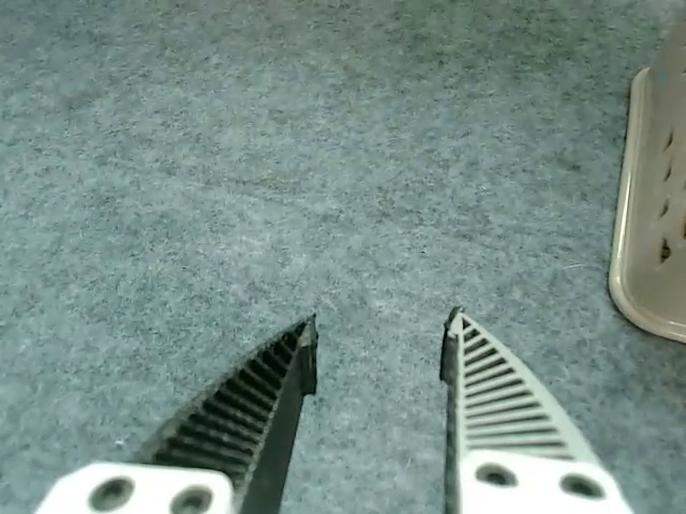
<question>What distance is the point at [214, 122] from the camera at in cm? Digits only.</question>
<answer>24.8</answer>
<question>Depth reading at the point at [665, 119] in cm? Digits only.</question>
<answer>18.8</answer>
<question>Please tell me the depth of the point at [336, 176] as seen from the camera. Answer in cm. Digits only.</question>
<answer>22.4</answer>
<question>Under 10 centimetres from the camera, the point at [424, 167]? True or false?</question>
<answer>False.</answer>
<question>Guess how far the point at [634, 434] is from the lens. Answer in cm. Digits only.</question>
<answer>16.0</answer>
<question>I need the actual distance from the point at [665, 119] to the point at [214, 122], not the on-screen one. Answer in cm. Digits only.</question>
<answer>20.0</answer>
